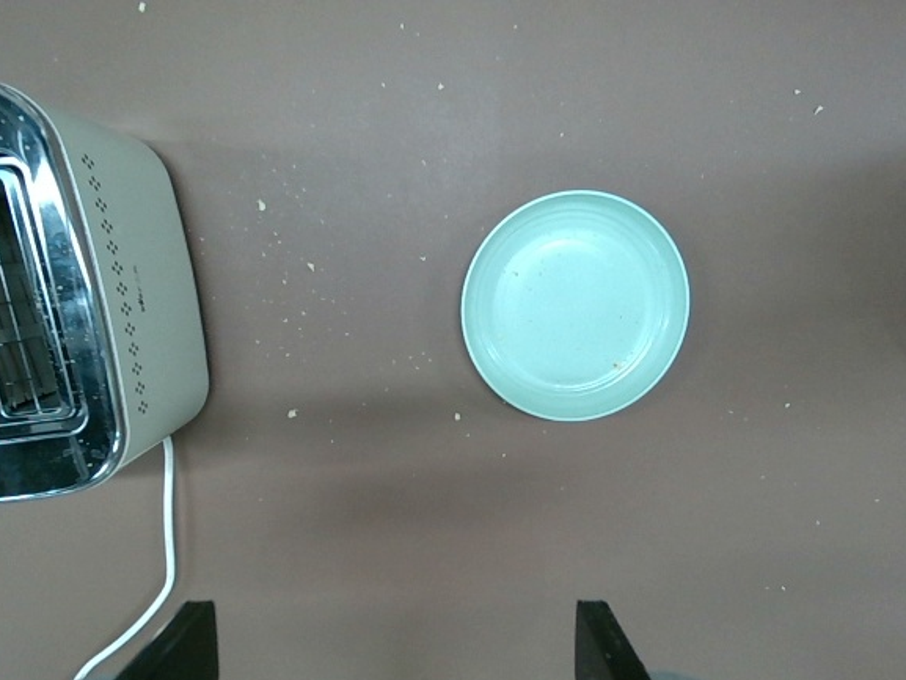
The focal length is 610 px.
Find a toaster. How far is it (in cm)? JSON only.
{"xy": [66, 341], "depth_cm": 35.7}
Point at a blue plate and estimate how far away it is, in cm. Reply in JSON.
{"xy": [577, 291], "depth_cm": 53.6}
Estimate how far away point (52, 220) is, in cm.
34.4
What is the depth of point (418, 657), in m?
0.614
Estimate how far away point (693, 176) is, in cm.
52.3
